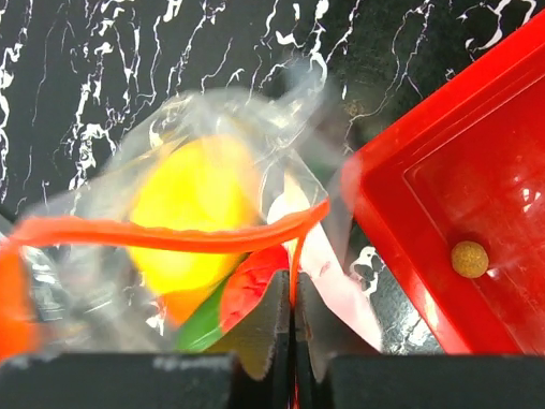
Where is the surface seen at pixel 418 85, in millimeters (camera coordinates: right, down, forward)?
(97, -79, 277)

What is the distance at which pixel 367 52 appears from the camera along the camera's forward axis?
0.951 feet

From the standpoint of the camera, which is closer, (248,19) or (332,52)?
(332,52)

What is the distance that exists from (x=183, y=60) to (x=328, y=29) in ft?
0.425

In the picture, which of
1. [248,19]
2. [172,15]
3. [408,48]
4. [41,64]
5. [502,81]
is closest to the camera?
[502,81]

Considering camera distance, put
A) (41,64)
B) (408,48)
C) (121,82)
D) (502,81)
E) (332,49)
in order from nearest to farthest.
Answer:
(502,81), (408,48), (332,49), (121,82), (41,64)

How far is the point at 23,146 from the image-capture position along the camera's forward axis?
48.0 centimetres

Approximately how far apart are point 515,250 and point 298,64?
198mm

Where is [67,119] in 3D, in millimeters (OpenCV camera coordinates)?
(-208, -85, 440)

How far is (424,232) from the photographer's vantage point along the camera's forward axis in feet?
0.875

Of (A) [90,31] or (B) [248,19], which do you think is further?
(A) [90,31]

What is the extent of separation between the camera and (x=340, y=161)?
0.309m

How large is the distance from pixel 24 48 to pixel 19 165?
0.412 ft

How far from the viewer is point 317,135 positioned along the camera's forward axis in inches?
12.44

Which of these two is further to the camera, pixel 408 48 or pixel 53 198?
pixel 53 198

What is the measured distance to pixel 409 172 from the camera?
0.926 feet

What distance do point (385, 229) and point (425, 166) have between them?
78mm

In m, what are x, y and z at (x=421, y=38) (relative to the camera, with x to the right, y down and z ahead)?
(0.097, -0.108, 0.273)

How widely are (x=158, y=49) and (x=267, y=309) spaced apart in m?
0.329

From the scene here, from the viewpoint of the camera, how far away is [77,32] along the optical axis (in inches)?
16.30

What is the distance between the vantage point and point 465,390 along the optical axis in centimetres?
3.0

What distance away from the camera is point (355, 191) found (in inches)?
8.94

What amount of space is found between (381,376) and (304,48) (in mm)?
308
